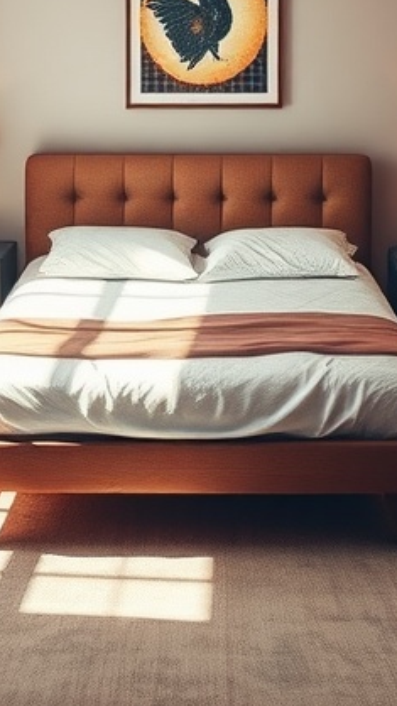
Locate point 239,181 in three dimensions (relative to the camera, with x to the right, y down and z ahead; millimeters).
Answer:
(173, -729, 5270)

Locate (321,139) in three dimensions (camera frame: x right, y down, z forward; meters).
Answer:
(0.54, -0.93, 5.38)

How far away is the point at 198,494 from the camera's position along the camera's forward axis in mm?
3605

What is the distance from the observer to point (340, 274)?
15.6ft

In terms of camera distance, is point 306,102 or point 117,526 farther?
point 306,102

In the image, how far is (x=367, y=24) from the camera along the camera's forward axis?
5257mm

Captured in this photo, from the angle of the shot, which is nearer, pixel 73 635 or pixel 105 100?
pixel 73 635

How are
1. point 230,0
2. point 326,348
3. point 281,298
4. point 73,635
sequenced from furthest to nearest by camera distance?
point 230,0, point 281,298, point 326,348, point 73,635

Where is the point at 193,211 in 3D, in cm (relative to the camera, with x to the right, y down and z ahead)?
(-2, -60, 529)

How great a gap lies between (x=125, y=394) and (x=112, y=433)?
121 mm

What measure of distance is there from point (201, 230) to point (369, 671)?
2.70 metres

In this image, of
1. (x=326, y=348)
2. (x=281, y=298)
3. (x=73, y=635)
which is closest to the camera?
(x=73, y=635)

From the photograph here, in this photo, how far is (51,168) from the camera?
208 inches

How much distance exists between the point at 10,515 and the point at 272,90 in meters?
2.37

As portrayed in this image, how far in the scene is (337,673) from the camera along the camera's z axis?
115 inches

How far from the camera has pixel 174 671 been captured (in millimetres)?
2916

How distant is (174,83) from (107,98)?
0.30 metres

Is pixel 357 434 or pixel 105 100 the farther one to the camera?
pixel 105 100

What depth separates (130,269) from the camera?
476 cm

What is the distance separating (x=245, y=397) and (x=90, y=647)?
83cm

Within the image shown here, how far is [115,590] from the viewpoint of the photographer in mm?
3319

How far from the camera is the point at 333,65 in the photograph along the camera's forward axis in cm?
531

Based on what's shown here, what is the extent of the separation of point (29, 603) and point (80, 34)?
9.35 feet
